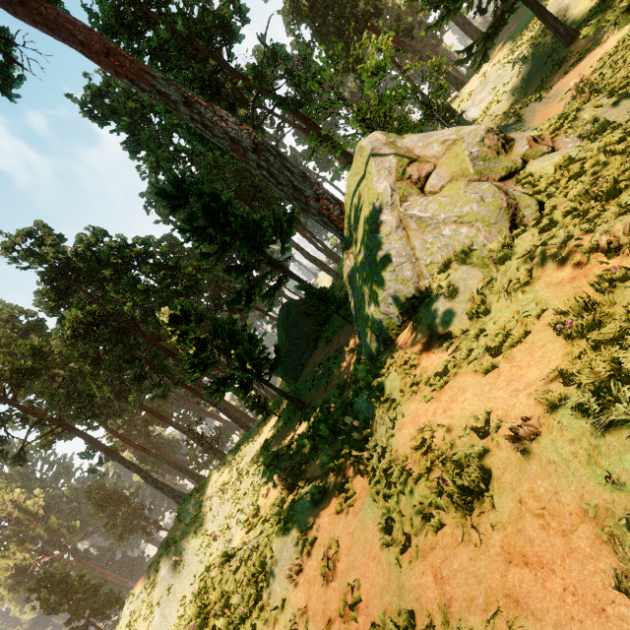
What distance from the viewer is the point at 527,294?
18.4 ft

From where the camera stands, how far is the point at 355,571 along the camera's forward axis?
579 cm

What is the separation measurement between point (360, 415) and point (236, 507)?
15.9 metres

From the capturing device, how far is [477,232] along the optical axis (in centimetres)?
694

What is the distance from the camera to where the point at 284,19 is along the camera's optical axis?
136ft

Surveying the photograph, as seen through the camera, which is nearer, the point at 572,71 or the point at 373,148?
the point at 373,148

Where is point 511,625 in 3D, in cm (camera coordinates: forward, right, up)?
(302, 188, -298)

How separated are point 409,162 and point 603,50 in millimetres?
15692

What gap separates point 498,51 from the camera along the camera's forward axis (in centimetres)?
2895

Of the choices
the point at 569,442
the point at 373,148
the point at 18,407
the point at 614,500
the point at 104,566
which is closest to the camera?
the point at 614,500

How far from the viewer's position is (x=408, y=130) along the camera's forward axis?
2020 cm

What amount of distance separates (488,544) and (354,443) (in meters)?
5.45

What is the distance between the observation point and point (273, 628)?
6.98 m

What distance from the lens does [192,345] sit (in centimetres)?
1522

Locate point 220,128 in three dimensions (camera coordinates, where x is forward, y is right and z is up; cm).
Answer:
(1414, -426, 837)

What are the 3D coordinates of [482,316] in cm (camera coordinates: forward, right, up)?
(637, 339, -3)

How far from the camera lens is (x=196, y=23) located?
1825 cm

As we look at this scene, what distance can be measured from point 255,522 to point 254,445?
15442 mm

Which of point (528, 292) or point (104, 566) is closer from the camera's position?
point (528, 292)

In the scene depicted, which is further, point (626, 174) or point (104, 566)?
point (104, 566)

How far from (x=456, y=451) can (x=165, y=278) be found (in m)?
28.3

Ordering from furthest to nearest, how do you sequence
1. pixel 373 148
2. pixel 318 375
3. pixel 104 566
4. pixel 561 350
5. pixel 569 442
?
pixel 104 566
pixel 318 375
pixel 373 148
pixel 561 350
pixel 569 442

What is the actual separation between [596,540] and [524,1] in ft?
98.4
